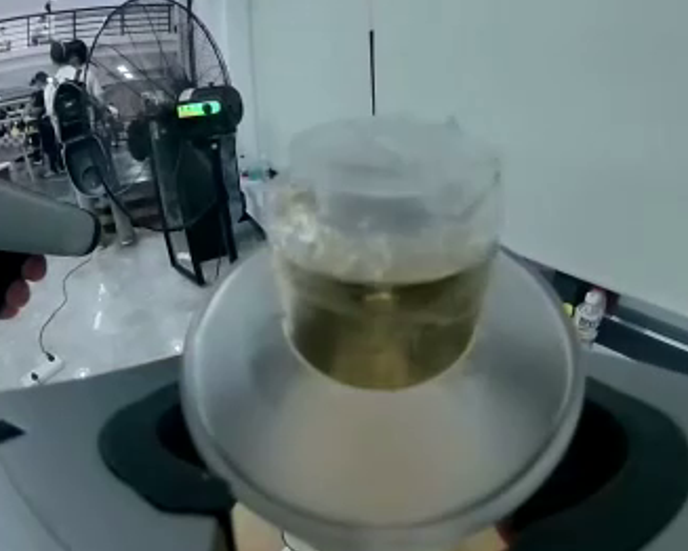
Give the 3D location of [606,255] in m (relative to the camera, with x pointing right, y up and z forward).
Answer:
(0.611, 0.015, 0.612)

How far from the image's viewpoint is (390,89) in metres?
1.022

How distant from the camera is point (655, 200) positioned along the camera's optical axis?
0.475 metres

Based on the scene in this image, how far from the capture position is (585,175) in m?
0.585

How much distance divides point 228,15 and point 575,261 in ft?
9.574

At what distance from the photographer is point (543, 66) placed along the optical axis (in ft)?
1.809

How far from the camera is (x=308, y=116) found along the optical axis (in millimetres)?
1649

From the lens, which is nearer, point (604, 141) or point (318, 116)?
point (604, 141)

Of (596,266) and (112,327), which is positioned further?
(112,327)

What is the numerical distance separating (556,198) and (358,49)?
984mm

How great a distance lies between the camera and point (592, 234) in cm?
62.6

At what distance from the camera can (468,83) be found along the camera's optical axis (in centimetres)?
74.5

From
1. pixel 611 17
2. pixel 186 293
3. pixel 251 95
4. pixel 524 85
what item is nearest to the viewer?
pixel 611 17

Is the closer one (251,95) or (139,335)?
(139,335)

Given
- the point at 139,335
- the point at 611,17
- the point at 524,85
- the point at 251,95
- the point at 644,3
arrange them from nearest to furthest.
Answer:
the point at 644,3 < the point at 611,17 < the point at 524,85 < the point at 139,335 < the point at 251,95

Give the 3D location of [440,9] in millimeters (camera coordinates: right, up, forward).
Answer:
(281, 782, 705)

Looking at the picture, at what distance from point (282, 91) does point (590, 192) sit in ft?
6.218

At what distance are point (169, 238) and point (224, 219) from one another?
1.180 metres

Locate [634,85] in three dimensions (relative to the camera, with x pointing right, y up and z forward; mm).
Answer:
(590, 351, 411)

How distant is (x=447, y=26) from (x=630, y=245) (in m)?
0.784

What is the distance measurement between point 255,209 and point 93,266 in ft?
4.524

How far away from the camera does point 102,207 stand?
2221mm

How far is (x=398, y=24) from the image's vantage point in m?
0.863
